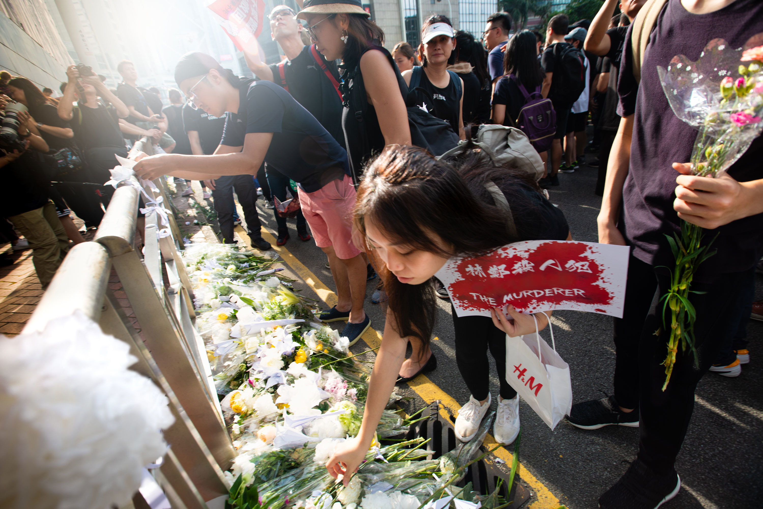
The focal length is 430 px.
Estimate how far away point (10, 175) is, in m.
2.263
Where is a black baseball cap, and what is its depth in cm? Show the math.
Pixel: (194, 66)
Edge pixels: (175, 72), (216, 60)
Size in the image = sqrt((216 - 175)**2 + (72 - 60)**2) = 43 px
True size ~ 16.5 cm
Depth = focal length * true size / size in the image = 430 * 16.5 / 43 = 165.0 cm
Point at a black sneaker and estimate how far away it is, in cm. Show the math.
Pixel: (601, 414)
Edge pixels: (570, 413), (638, 416)
Size in the image = sqrt((638 - 570)**2 + (416 - 413)**2) = 68 px
True size ~ 21.6 cm
Depth = focal length * true size / size in the image = 430 * 21.6 / 68 = 136.6 cm
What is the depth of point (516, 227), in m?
0.982
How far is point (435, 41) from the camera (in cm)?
219.9
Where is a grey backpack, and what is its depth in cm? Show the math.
Pixel: (505, 149)
Edge pixels: (459, 141), (542, 161)
Size in the image = sqrt((542 - 459)**2 + (161 - 141)**2) = 85 px
True size ~ 23.7 cm
Depth = focal length * true size / size in the image = 430 * 23.7 / 85 = 119.9 cm
